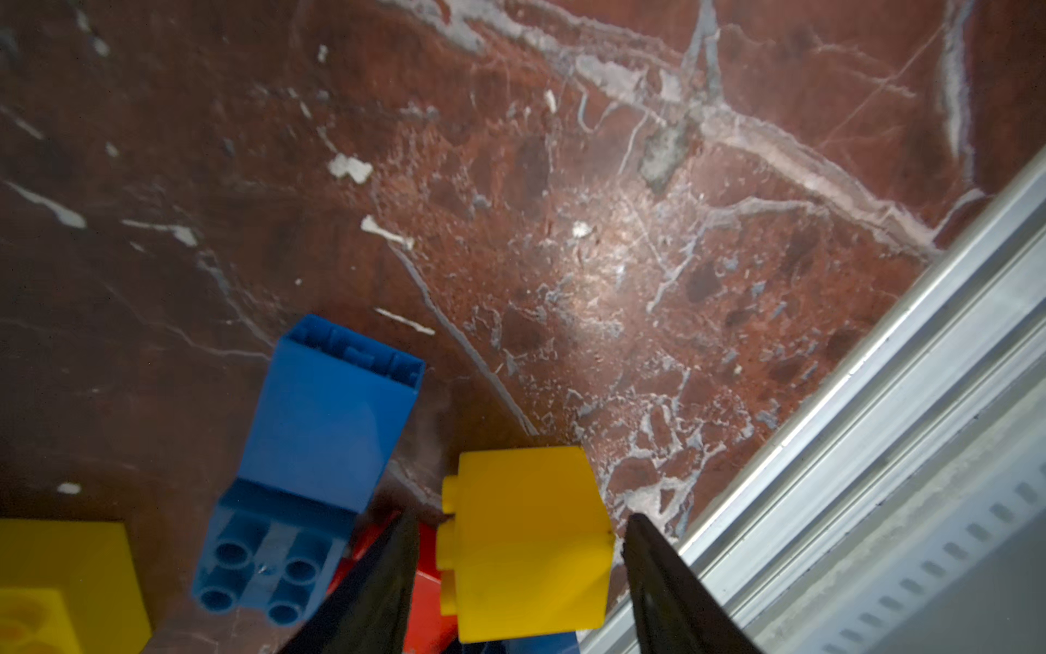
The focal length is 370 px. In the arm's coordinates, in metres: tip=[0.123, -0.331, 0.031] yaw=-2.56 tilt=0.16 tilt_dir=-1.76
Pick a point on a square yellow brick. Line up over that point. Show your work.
Square yellow brick: pixel (524, 543)
Spot straight below the gripper: (518, 538)
Gap right in the picture ~ 0.001 m
Gap up in the picture ~ 0.007 m
Picture right, in the arm's axes = (cos(yaw), sin(yaw)) = (cos(-2.56), sin(-2.56)) = (-0.836, -0.549)
Picture up, in the arm's axes = (-sin(yaw), cos(yaw)) = (0.549, -0.836)
Move = gap right * picture right + gap up * picture up = 0.001 * (-0.836, -0.549) + 0.007 * (0.549, -0.836) = (0.003, -0.006) m
Target = tip + move = (0.123, -0.331) + (0.003, -0.006) = (0.126, -0.337) m
Distance to move = sqrt(0.003**2 + (-0.006)**2) = 0.007 m
Already lined up (within 0.02 m)? 0.007 < 0.02, so yes
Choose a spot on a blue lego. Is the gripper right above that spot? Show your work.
Blue lego: pixel (339, 391)
Spot straight below the gripper: (518, 538)
Gap right in the picture ~ -0.040 m
Gap up in the picture ~ 0.039 m
Picture right, in the arm's axes = (cos(yaw), sin(yaw)) = (cos(-2.56), sin(-2.56)) = (-0.836, -0.549)
Picture up, in the arm's axes = (-sin(yaw), cos(yaw)) = (0.549, -0.836)
Move = gap right * picture right + gap up * picture up = -0.040 * (-0.836, -0.549) + 0.039 * (0.549, -0.836) = (0.055, -0.011) m
Target = tip + move = (0.123, -0.331) + (0.055, -0.011) = (0.178, -0.342) m
Distance to move = sqrt(0.055**2 + (-0.011)**2) = 0.056 m
Lined up (within 0.02 m)? 0.056 >= 0.02, so no
